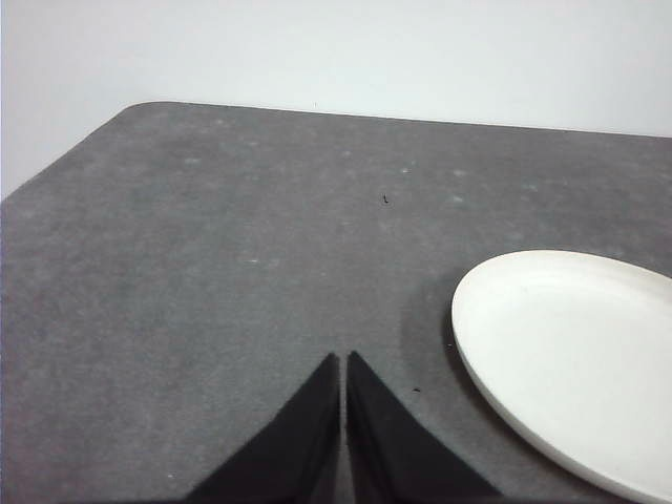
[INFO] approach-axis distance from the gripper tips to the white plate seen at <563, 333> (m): 0.178
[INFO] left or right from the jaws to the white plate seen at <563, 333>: right
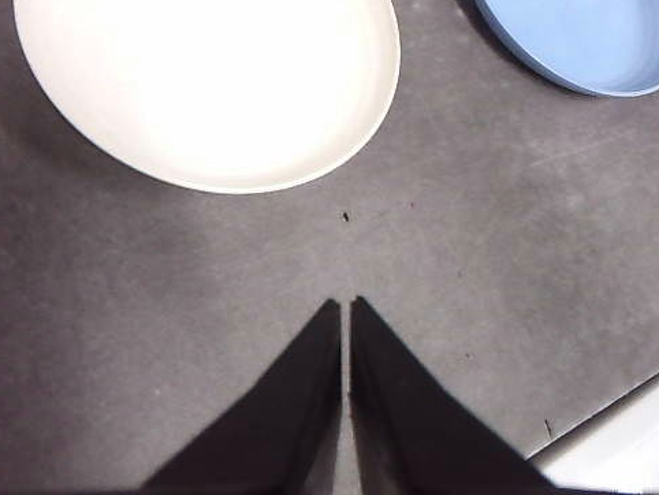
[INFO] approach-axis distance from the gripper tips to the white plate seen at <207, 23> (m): 0.251
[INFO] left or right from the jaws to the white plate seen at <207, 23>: left
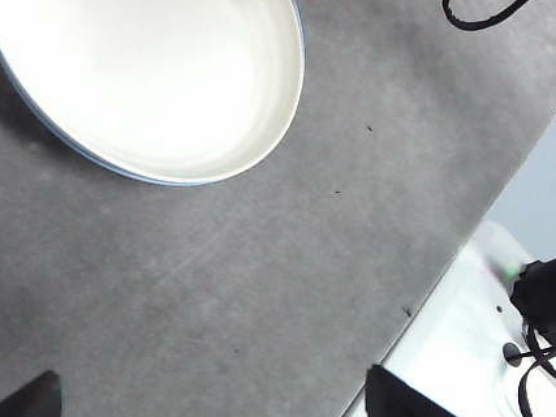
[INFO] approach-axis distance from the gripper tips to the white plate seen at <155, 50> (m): 0.322
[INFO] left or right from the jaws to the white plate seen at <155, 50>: left
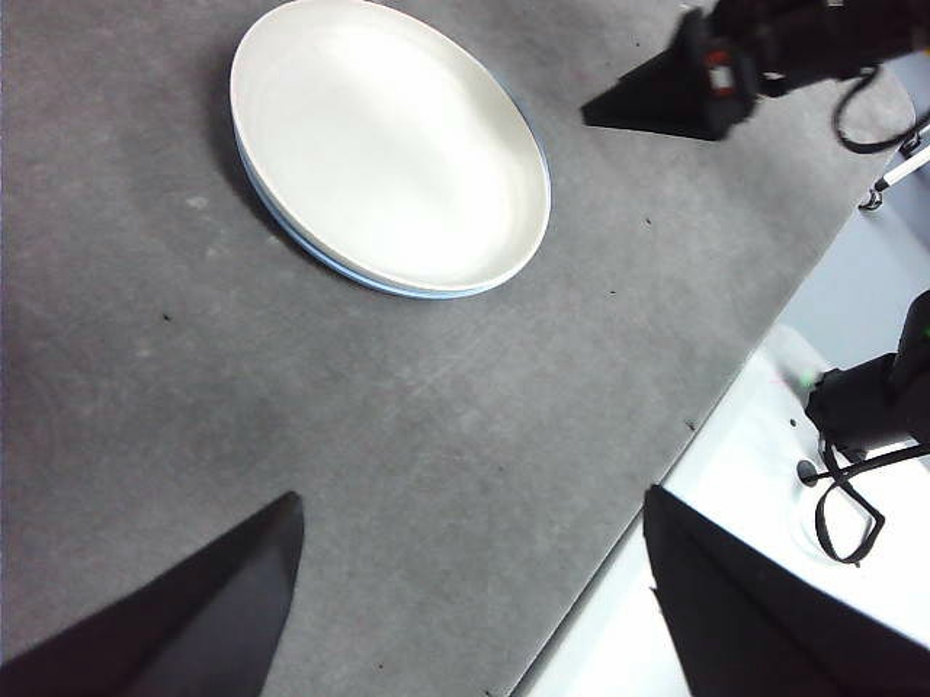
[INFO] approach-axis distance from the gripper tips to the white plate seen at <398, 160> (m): 0.334
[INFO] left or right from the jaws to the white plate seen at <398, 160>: left
